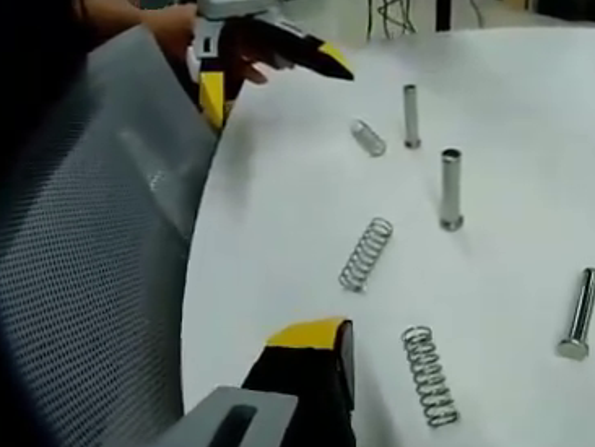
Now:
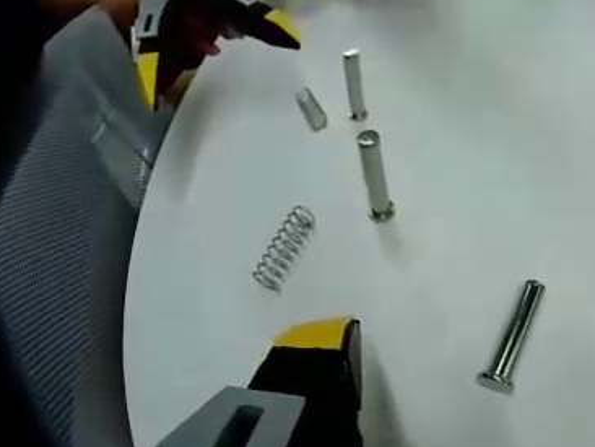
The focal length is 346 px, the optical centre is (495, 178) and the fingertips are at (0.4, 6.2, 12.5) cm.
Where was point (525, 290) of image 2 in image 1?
[585, 275]
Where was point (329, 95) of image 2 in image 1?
[379, 125]
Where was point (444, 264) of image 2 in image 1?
[511, 261]
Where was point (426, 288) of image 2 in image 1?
[493, 284]
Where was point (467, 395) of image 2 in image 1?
[546, 363]
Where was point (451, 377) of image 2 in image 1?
[530, 350]
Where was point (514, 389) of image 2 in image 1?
[588, 353]
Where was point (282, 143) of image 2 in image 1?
[339, 169]
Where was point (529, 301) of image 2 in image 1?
[590, 283]
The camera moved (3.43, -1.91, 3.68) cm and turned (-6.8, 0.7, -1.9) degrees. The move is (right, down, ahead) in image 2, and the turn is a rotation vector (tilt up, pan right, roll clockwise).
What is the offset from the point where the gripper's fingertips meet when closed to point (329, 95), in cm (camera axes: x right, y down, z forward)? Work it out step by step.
Same point in image 1: (379, 125)
Lens distortion: too large to triangulate
Depth by eye ≈ 29.0 cm
Right of the camera ≈ -15.6 cm
Down from the camera ≈ -7.8 cm
From the fingertips = (right, down, depth) − fingertips = (-15.6, -7.8, 29.0) − (0.4, 6.2, 12.5) = (-16.0, -14.0, 16.5) cm
If I closed now, would that point be between the fingertips? no
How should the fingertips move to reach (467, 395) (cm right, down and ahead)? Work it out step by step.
Same point in image 1: (546, 363)
Lens distortion: too large to triangulate
Depth by eye ≈ 13.1 cm
Right of the camera ≈ -1.3 cm
Down from the camera ≈ 9.6 cm
From the fingertips = (right, down, depth) − fingertips = (-1.3, 9.6, 13.1) − (0.4, 6.2, 12.5) = (-1.7, 3.4, 0.6) cm
If I closed now, would that point be between the fingertips? no
